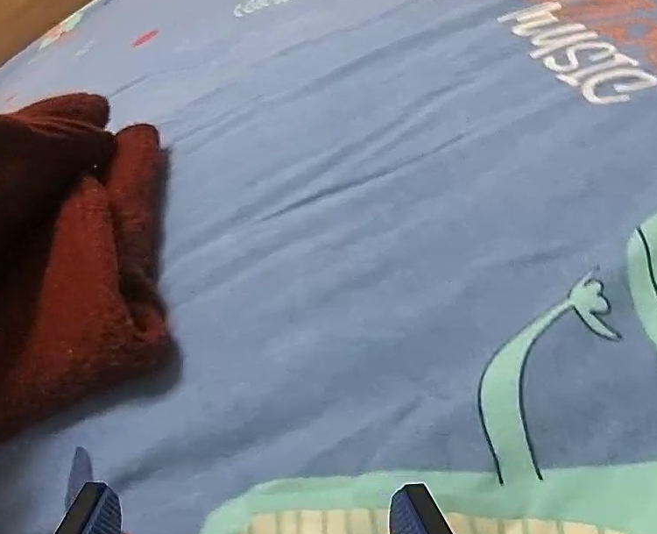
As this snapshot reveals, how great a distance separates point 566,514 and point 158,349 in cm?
17.7

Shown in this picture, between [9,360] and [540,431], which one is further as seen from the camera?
[9,360]

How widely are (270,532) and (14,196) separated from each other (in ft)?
0.725

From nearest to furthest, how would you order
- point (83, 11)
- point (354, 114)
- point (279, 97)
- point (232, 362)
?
point (232, 362) → point (354, 114) → point (279, 97) → point (83, 11)

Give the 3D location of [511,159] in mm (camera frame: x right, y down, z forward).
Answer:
(84, -51, 236)

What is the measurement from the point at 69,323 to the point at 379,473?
15.5 centimetres

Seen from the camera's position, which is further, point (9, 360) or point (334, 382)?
point (9, 360)

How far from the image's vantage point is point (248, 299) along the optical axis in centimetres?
23.8

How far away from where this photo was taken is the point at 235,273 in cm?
25.5

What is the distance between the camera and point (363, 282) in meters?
0.218

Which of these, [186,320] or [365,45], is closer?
[186,320]

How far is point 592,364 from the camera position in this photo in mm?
155

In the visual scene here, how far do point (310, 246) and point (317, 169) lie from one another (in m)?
0.061

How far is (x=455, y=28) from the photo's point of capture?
353 millimetres

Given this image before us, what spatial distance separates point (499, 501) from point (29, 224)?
0.894 feet

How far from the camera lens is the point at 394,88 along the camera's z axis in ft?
1.054

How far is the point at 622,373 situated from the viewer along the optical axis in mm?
150

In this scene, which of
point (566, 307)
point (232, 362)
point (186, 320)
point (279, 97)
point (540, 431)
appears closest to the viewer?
point (540, 431)

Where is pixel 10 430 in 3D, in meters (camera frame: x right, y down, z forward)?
(-0.163, 0.081, 0.235)

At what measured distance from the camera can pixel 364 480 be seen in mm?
160

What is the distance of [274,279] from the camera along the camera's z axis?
0.787ft

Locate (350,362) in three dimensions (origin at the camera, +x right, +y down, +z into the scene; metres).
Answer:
(0.008, 0.034, 0.193)

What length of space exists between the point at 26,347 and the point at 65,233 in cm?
6.6
